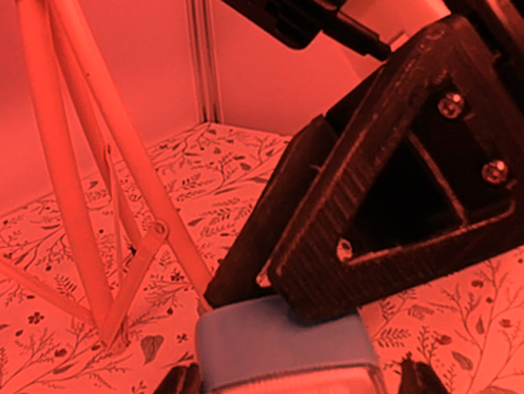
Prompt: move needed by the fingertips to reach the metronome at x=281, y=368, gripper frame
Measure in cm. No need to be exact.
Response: 0 centimeters to the left, 1 centimeter up and 0 centimeters back

